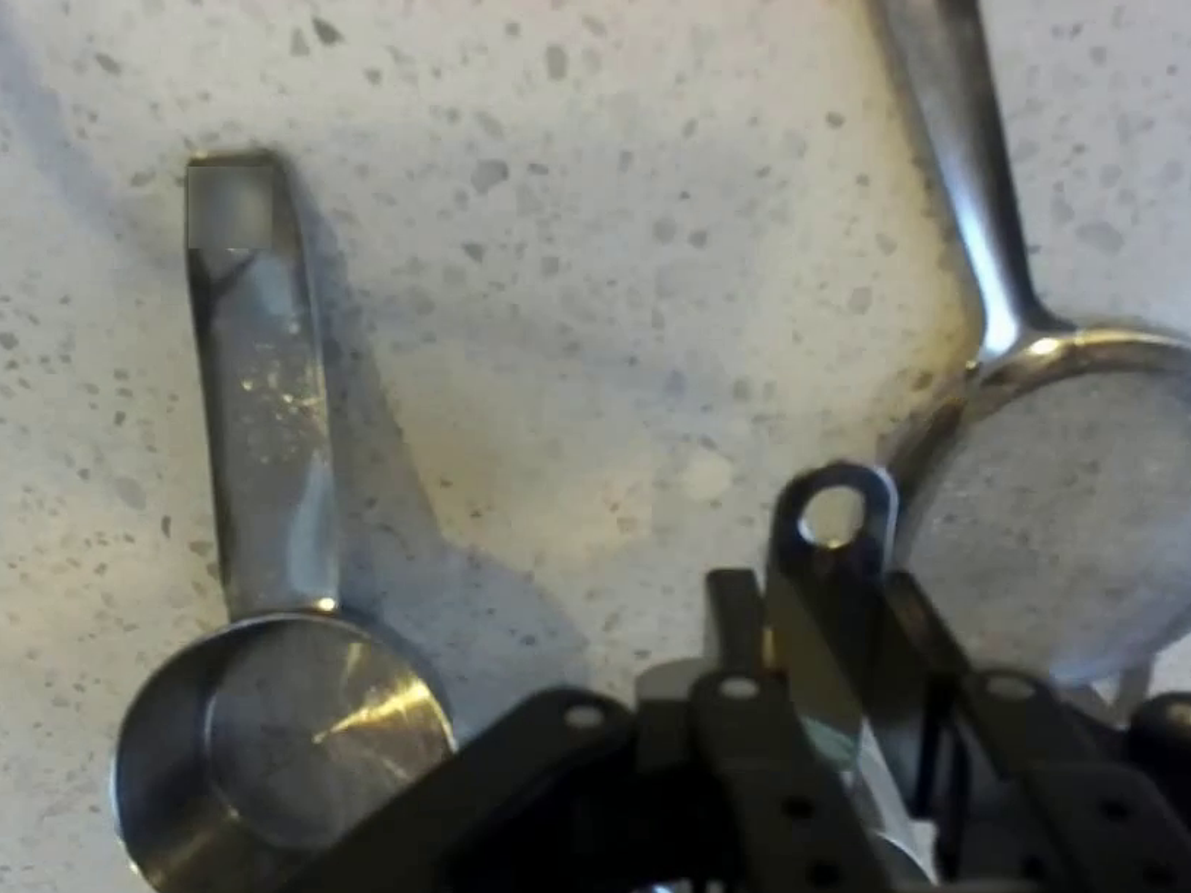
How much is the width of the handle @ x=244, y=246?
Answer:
around 1.8 cm
